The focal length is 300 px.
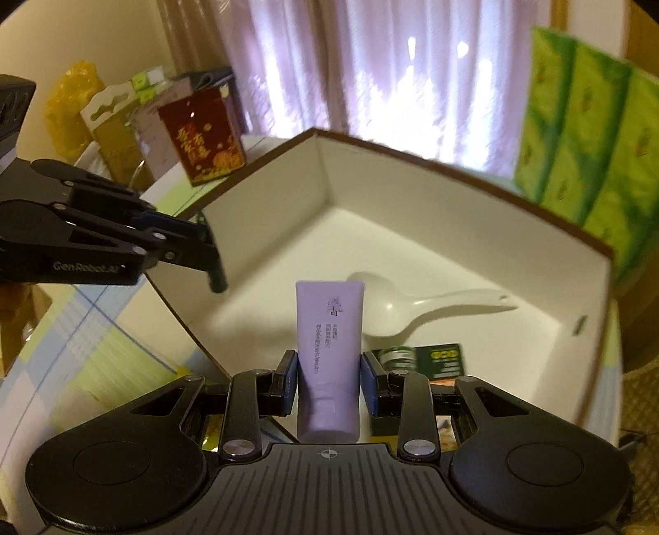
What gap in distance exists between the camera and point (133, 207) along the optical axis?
0.176 meters

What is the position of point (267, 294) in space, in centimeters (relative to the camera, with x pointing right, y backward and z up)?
(-6.8, -34.0, -1.0)

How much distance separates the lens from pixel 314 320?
0.434 feet

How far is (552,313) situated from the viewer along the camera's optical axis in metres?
0.263

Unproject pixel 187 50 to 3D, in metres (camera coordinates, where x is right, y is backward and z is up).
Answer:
(-0.838, -1.279, 1.396)

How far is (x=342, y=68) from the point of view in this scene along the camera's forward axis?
1.073m

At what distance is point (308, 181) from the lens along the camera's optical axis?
372mm

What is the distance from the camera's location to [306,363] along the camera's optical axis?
12.8 cm

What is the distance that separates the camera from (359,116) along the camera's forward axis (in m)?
1.256

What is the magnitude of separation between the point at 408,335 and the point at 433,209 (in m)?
0.131

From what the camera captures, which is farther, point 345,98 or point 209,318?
point 345,98

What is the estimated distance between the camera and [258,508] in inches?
1.58

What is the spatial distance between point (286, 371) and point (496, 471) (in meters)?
0.081

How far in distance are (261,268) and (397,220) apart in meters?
0.171

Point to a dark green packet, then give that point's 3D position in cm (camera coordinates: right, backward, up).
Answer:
[443, 360], at (10.6, -26.6, -7.0)

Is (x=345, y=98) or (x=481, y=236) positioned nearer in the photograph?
(x=481, y=236)

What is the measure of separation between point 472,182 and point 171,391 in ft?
0.890

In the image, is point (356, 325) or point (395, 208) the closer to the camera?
point (356, 325)

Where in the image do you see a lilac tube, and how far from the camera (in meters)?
[328, 354], 0.128 meters
